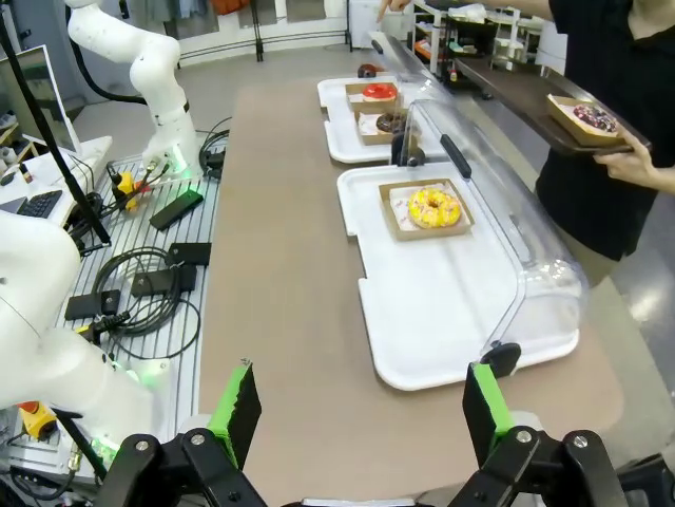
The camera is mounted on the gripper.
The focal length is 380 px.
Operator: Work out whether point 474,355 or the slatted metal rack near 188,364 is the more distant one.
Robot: Looks like the slatted metal rack near 188,364.
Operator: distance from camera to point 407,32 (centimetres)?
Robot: It's about 394.7 cm away.
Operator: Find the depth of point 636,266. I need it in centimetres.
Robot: Approximately 171.5 cm.
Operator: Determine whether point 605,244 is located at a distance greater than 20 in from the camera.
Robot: Yep
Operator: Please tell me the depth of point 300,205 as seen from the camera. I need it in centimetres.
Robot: Depth: 72.1 cm.
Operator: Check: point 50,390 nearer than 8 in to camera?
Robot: Nope
